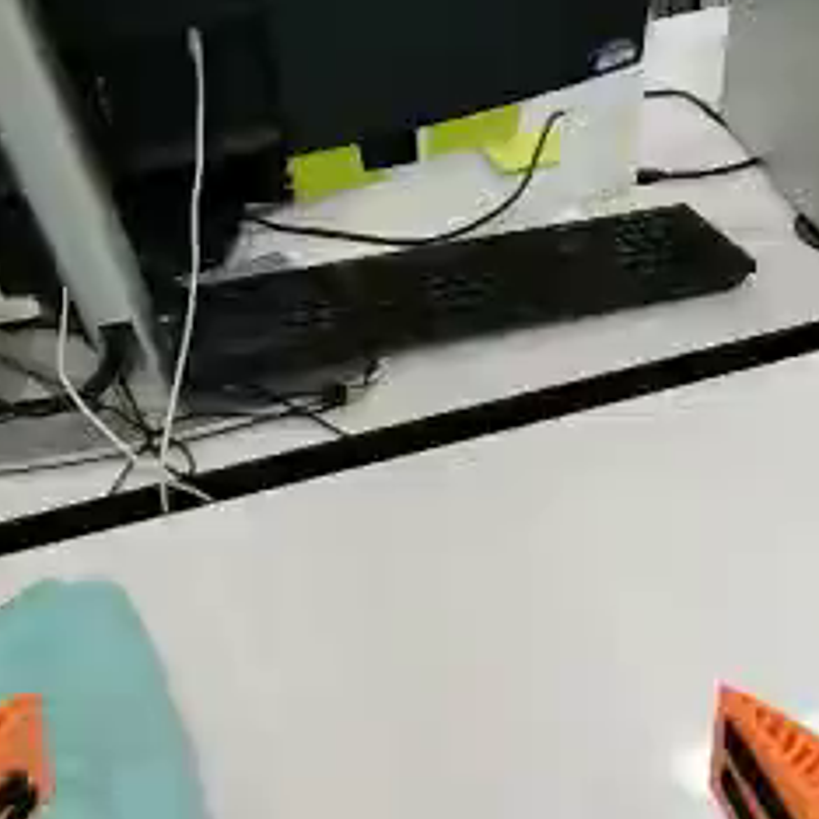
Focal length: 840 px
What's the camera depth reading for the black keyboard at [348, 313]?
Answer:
61.9 centimeters.
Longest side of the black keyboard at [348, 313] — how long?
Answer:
41.4 centimeters.
